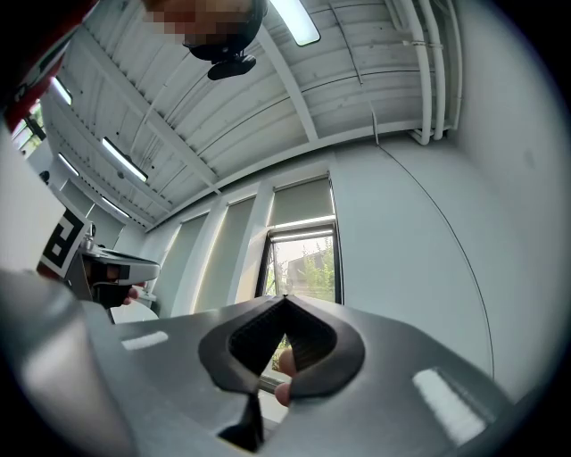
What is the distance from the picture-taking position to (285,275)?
1388mm

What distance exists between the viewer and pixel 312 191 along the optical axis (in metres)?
1.447

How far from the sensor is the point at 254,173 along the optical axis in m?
1.882

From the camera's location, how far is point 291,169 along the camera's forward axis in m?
1.512

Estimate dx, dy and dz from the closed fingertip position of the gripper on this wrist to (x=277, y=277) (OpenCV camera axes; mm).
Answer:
(-84, 468, 1317)

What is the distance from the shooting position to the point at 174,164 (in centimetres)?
183.0

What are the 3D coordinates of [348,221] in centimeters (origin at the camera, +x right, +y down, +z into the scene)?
(41.8, -5.0, 84.8)

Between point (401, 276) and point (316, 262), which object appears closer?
point (401, 276)

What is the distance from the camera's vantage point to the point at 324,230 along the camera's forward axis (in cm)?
121.4

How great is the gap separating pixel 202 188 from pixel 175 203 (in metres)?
1.240

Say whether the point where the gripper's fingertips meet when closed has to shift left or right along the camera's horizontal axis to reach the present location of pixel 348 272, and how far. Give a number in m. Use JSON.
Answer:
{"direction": "right", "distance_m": 0.354}

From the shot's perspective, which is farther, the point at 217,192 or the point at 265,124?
the point at 217,192

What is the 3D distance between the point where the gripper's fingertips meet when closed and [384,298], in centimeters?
71.6

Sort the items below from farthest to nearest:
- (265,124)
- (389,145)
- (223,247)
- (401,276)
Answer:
(223,247)
(265,124)
(389,145)
(401,276)

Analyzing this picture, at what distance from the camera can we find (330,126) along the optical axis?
4.051ft

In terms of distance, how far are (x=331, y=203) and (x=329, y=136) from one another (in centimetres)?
72.4

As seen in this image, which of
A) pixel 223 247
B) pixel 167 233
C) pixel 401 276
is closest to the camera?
pixel 401 276

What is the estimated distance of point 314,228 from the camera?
1.243 m

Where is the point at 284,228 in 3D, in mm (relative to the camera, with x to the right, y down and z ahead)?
(-13, -4, 1375)

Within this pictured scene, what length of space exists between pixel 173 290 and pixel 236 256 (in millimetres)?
1460

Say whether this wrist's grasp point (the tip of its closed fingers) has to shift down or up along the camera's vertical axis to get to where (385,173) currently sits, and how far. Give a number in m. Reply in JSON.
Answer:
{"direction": "up", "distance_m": 0.506}

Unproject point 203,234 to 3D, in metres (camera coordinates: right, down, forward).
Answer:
(-1.136, 0.069, 1.717)

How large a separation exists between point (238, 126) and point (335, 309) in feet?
6.279

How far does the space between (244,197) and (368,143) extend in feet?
5.734

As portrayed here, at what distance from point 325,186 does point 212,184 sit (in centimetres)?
170.0

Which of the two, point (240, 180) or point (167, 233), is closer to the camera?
point (240, 180)

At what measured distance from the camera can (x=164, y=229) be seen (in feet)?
10.119
